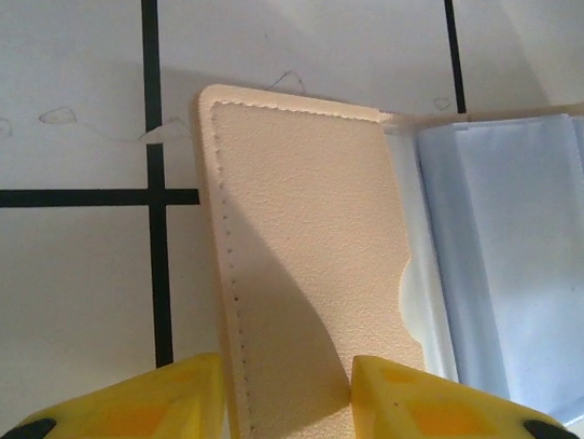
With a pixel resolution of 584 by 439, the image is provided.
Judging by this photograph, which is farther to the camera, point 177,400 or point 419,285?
point 419,285

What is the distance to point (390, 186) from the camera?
0.119m

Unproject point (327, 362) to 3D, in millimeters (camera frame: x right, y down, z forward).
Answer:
(7, 30, 89)

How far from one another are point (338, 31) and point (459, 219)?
0.222 ft

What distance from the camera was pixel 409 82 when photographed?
0.136 meters

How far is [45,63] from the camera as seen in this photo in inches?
3.68

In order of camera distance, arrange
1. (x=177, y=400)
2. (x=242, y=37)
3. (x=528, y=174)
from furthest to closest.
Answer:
(x=528, y=174), (x=242, y=37), (x=177, y=400)

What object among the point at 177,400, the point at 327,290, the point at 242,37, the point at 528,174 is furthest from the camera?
the point at 528,174

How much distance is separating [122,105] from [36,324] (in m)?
0.052

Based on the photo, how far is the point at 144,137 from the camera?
0.330ft

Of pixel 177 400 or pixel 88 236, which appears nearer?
pixel 177 400

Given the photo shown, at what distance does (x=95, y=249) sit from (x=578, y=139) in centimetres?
17.4

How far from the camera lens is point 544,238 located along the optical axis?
14.4 centimetres

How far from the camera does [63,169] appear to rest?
0.092 meters

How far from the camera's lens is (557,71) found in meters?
0.167

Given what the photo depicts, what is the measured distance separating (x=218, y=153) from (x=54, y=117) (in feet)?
0.136

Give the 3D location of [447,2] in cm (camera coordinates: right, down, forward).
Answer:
(5.4, -7.5, 14.7)

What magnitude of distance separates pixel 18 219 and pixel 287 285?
0.058 metres

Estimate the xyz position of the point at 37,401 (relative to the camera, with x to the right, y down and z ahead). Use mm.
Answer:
(-52, 37, 85)

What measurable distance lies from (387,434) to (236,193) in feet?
0.161

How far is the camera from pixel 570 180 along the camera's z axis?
0.520 ft

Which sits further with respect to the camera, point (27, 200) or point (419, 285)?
point (419, 285)

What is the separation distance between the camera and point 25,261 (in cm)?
8.7
